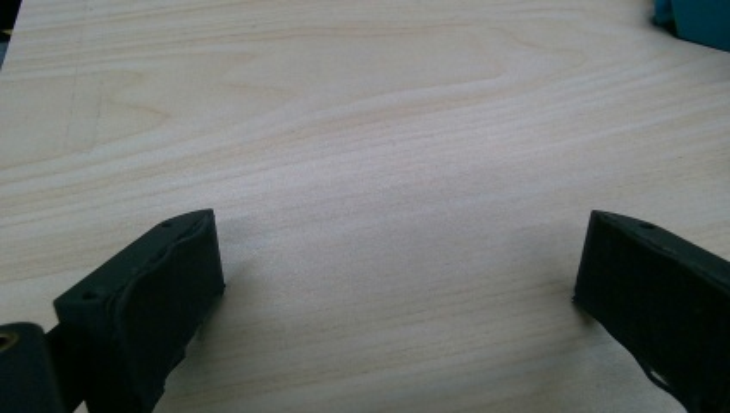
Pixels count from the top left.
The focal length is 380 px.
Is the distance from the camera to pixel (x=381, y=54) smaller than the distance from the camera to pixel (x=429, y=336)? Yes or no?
no
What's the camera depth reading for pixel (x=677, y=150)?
11.6cm
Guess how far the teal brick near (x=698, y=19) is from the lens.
13.0cm
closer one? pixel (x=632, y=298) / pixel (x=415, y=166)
pixel (x=632, y=298)
